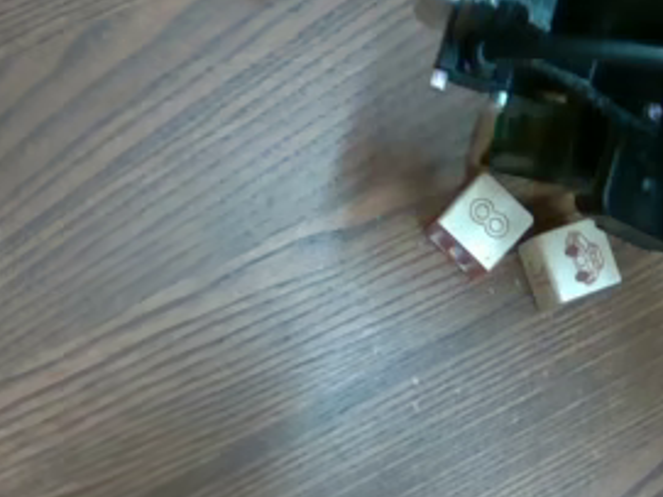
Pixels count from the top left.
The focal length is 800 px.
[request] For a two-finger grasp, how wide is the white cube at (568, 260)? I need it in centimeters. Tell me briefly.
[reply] Just about 3.5 centimeters.
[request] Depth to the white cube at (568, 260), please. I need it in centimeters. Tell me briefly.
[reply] It's about 33.5 centimeters away.
